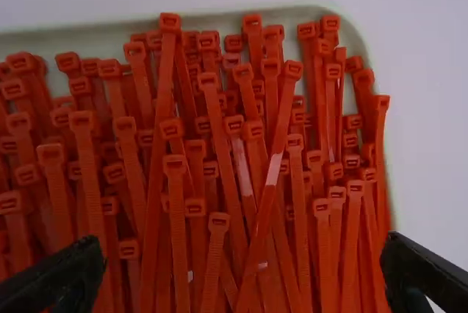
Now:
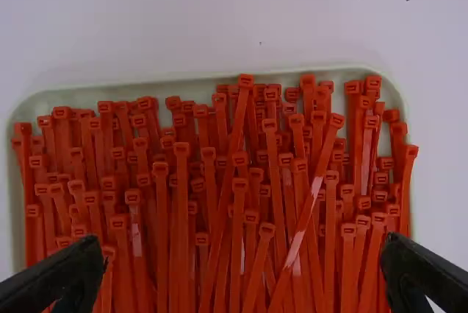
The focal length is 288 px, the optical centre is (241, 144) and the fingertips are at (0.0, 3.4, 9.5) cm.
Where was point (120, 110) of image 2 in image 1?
out of view
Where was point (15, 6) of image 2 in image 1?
out of view
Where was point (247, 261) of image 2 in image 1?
[197, 267]
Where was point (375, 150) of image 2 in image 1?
[339, 106]
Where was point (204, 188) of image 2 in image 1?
[124, 175]
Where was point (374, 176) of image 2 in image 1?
[342, 138]
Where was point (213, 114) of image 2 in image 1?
[129, 75]
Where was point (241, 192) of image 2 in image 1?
[178, 175]
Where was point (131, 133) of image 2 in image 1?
[4, 109]
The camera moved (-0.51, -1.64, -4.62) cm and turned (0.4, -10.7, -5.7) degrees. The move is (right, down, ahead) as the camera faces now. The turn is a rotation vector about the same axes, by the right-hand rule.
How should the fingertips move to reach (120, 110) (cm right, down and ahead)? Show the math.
In image 1: out of view, so can't triangulate
Depth ≈ 18.9 cm
Right of the camera = (x - centre x) * depth / focal length = (120 - 241) * 18.9 / 288 = -7.9 cm
Down from the camera = (y - centre y) * depth / focal length = (110 - 144) * 18.9 / 288 = -2.2 cm
Offset = (right, down, depth) - fingertips = (-7.9, -2.2, 18.9) - (0.0, 3.4, 9.5) = (-7.9, -5.6, 9.4) cm
Would closing now pinch that exact spot? no
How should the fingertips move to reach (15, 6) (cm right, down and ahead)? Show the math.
In image 1: out of view, so can't triangulate
Depth ≈ 20.1 cm
Right of the camera = (x - centre x) * depth / focal length = (15 - 241) * 20.1 / 288 = -15.8 cm
Down from the camera = (y - centre y) * depth / focal length = (6 - 144) * 20.1 / 288 = -9.6 cm
Offset = (right, down, depth) - fingertips = (-15.8, -9.6, 20.1) - (0.0, 3.4, 9.5) = (-15.8, -13.0, 10.6) cm
Would closing now pinch that exact spot? no
